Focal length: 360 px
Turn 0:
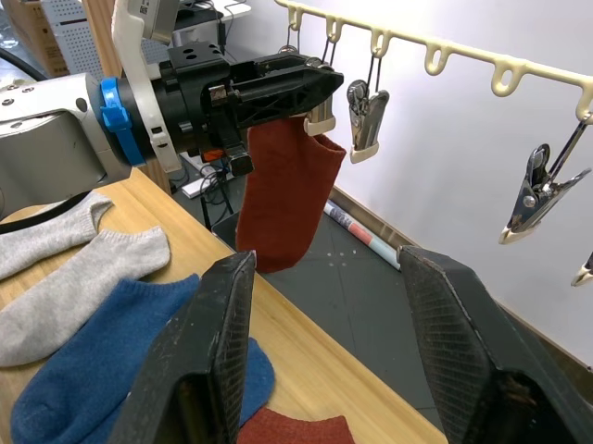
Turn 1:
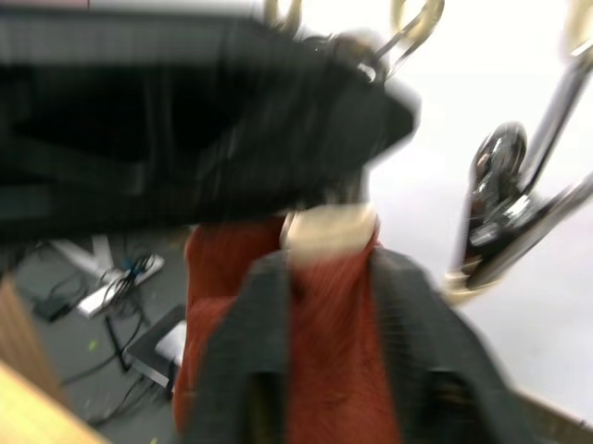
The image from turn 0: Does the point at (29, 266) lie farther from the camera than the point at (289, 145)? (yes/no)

yes

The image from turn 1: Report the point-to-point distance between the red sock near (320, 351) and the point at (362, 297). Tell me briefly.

Estimated: 1.8 cm.

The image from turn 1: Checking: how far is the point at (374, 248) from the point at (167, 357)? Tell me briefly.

About 91.7 cm.

